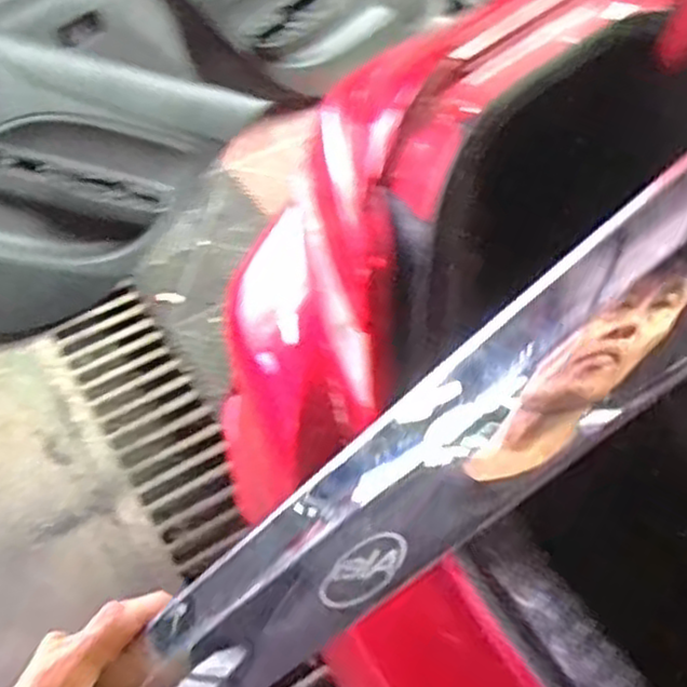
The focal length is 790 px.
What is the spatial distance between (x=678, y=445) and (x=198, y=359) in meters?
0.952

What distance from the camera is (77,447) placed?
1.583m

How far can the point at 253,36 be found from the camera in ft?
6.150

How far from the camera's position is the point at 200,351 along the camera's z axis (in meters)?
1.723

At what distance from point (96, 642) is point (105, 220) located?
55.25 inches

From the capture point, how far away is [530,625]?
880 mm

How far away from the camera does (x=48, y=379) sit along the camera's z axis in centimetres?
166.1

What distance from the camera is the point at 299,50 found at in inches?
78.69

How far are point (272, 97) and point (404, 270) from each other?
1430mm

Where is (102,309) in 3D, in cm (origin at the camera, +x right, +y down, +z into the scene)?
(-55.0, -7.7, 174.5)

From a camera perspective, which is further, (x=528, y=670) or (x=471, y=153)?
(x=528, y=670)

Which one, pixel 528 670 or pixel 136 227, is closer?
pixel 528 670

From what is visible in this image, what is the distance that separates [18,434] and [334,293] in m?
0.985

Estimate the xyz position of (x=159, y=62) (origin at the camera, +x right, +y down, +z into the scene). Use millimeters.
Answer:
(-437, -672, 1768)

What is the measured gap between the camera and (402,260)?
0.775 m

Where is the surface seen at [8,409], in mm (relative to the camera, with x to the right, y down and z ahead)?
(-696, 138, 1593)

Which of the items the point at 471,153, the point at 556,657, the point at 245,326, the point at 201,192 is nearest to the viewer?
the point at 471,153

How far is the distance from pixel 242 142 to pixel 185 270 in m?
0.393

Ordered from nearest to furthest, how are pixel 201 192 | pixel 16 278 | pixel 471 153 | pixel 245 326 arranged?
1. pixel 471 153
2. pixel 245 326
3. pixel 16 278
4. pixel 201 192

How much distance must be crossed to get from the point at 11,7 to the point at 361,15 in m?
0.988

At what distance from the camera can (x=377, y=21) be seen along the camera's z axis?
2.120m

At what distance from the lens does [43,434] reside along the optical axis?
62.33 inches

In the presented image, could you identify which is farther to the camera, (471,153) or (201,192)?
(201,192)
